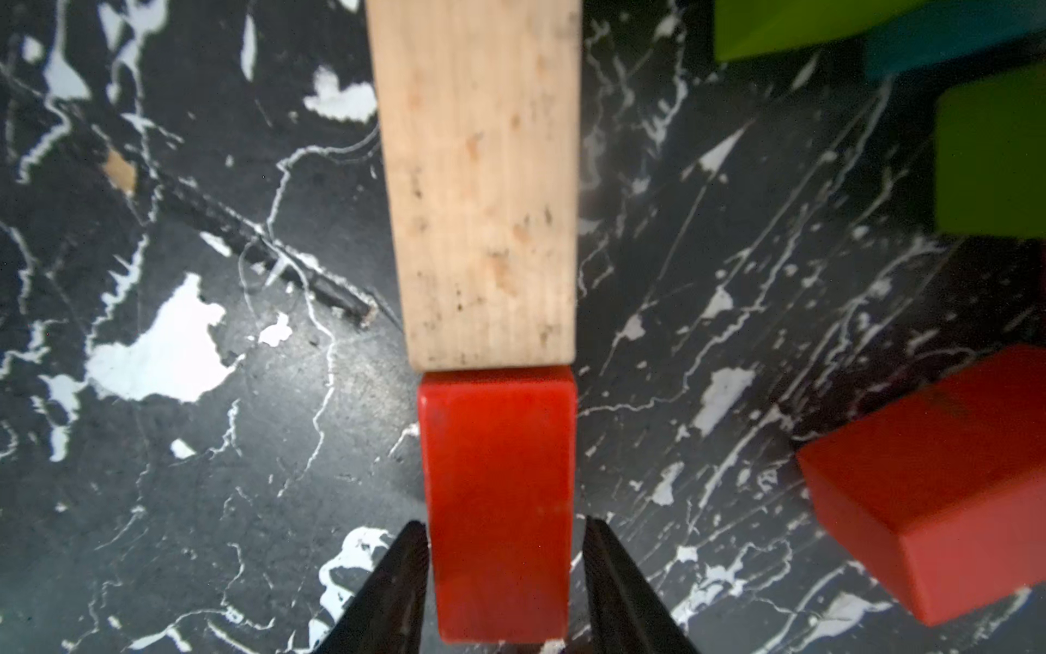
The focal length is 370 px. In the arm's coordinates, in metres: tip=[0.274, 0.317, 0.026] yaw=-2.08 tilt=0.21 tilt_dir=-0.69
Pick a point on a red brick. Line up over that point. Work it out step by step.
Red brick: at (497, 480)
Going straight down, the gripper lands at: (512, 539)
Error right in the image ≈ -0.004 m
Error up in the image ≈ 0.028 m
Image right, in the arm's axes = (cos(yaw), sin(yaw)) = (cos(-2.08), sin(-2.08)) = (-0.487, -0.873)
Image up, in the arm's axes = (-sin(yaw), cos(yaw)) = (0.873, -0.487)
Move = error right · image right + error up · image up = -0.004 · (-0.487, -0.873) + 0.028 · (0.873, -0.487) = (0.026, -0.010) m
Target = tip + move = (0.274, 0.317) + (0.026, -0.010) = (0.300, 0.307) m
Distance to move = √(0.026² + (-0.010)²) = 0.028 m
Lined up before the move (within 0.02 m)? 0.028 ≥ 0.02, so no
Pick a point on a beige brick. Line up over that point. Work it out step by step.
Beige brick: at (486, 186)
Going straight down, the gripper lands at: (512, 539)
Error right in the image ≈ -0.005 m
Error up in the image ≈ 0.079 m
Image right, in the arm's axes = (cos(yaw), sin(yaw)) = (cos(-2.08), sin(-2.08)) = (-0.487, -0.873)
Image up, in the arm's axes = (-sin(yaw), cos(yaw)) = (0.873, -0.487)
Move = error right · image right + error up · image up = -0.005 · (-0.487, -0.873) + 0.079 · (0.873, -0.487) = (0.071, -0.034) m
Target = tip + move = (0.274, 0.317) + (0.071, -0.034) = (0.345, 0.283) m
Distance to move = √(0.071² + (-0.034)²) = 0.079 m
Lined up before the move (within 0.02 m)? 0.079 ≥ 0.02, so no
